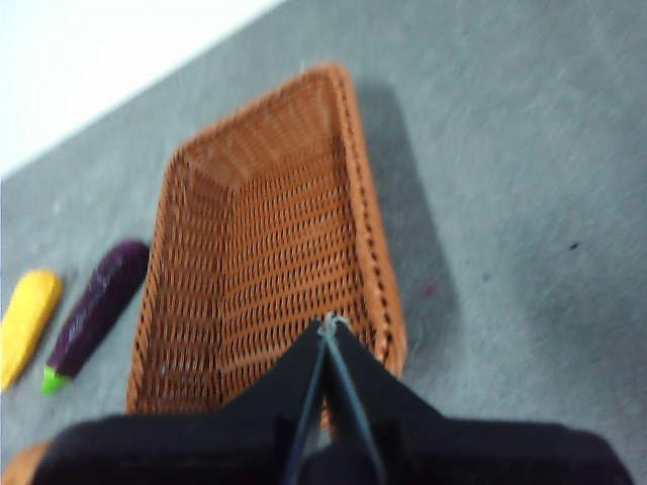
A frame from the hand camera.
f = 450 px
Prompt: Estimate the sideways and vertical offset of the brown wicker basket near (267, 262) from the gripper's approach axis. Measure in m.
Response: 0.051 m left; 0.075 m down.

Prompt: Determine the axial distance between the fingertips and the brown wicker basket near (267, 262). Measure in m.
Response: 0.219 m.

